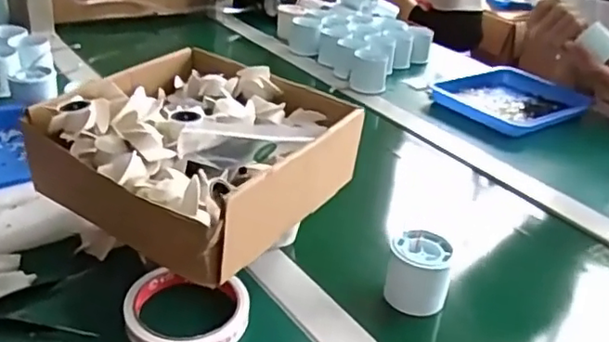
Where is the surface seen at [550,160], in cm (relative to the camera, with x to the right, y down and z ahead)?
(31.9, -1.4, 79.3)

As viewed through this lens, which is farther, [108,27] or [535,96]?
[108,27]

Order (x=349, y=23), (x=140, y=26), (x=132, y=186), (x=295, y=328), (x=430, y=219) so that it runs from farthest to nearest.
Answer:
(x=430, y=219) → (x=140, y=26) → (x=349, y=23) → (x=295, y=328) → (x=132, y=186)

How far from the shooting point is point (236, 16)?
1179 mm

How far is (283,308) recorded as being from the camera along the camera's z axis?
474mm

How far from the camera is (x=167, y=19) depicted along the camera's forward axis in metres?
1.163

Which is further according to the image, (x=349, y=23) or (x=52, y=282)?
(x=349, y=23)

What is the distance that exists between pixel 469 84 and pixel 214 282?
0.682m

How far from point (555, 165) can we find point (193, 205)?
543mm

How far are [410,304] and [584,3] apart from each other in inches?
31.14

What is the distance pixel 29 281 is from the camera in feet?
1.594

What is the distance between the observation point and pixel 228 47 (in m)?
1.243

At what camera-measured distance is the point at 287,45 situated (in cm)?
107.1

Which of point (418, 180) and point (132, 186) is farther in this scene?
point (418, 180)

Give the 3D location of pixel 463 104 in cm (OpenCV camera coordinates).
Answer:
(22.6, -9.4, 86.9)

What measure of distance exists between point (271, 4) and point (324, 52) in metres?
0.216

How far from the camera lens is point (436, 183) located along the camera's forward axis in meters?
1.556

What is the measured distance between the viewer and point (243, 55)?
125.8 cm

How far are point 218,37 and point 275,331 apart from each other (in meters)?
0.864

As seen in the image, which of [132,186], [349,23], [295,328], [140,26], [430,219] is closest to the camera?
[132,186]

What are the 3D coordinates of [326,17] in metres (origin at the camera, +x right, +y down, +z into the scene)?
(0.039, -0.272, 1.085)

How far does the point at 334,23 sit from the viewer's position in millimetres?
1050

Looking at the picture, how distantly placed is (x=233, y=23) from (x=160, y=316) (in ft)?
2.604
